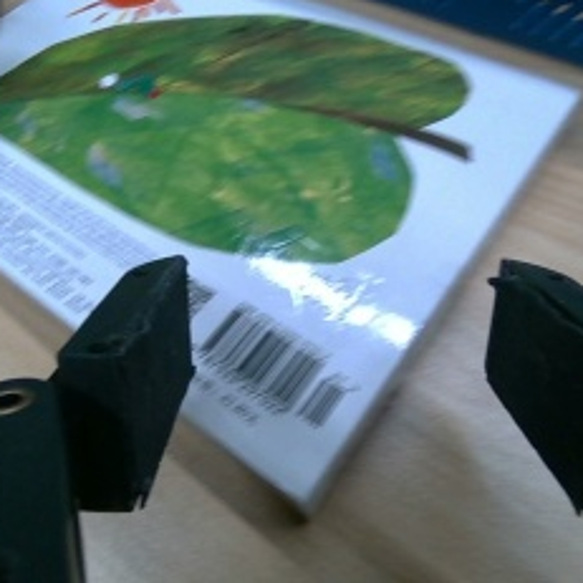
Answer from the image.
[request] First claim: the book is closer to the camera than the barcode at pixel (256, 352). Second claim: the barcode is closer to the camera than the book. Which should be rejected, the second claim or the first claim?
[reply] The first claim
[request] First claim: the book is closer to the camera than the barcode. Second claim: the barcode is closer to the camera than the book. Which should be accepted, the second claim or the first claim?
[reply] The second claim
